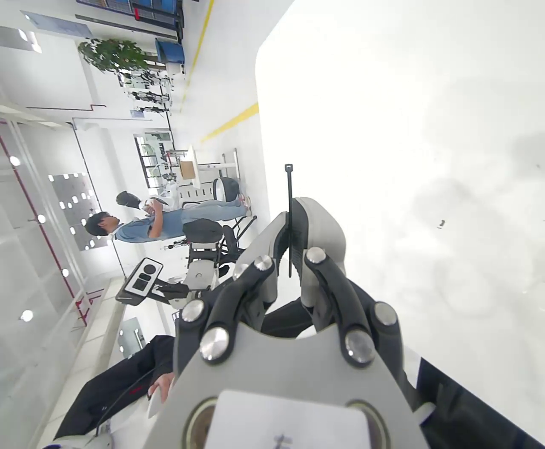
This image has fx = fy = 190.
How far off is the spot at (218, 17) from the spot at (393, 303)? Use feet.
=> 11.0 ft.
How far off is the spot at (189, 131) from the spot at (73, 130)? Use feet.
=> 9.4 ft.
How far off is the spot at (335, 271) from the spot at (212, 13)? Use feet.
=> 12.0 ft.
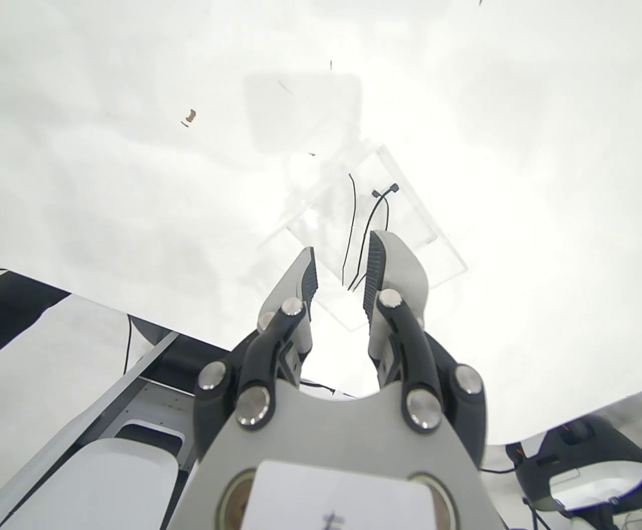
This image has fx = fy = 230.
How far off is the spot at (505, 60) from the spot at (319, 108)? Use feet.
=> 0.3 ft.
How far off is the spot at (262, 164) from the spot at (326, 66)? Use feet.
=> 0.2 ft.
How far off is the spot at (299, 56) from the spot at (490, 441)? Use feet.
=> 1.7 ft.
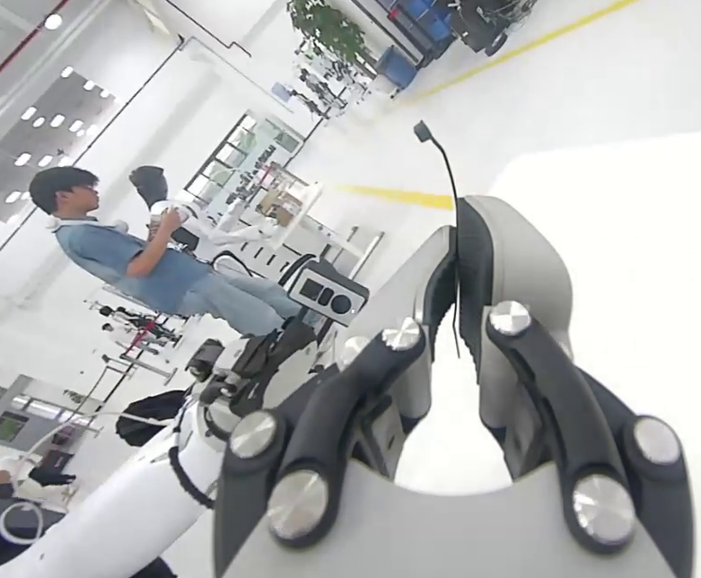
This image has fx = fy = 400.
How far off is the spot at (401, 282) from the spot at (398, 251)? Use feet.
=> 8.4 ft.
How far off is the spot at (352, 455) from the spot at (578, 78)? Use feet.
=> 8.0 ft.
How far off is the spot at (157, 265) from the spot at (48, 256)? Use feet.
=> 15.3 ft.
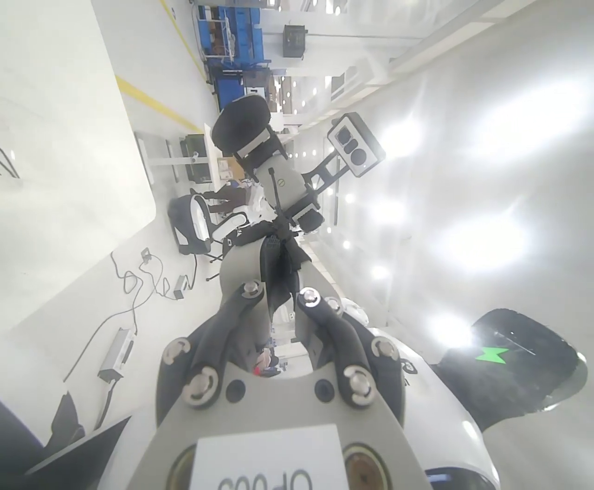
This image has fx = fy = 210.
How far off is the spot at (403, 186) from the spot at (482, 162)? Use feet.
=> 4.6 ft.
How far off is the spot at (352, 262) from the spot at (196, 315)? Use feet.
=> 15.7 ft.
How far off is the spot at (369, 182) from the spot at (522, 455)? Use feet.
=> 18.2 ft.
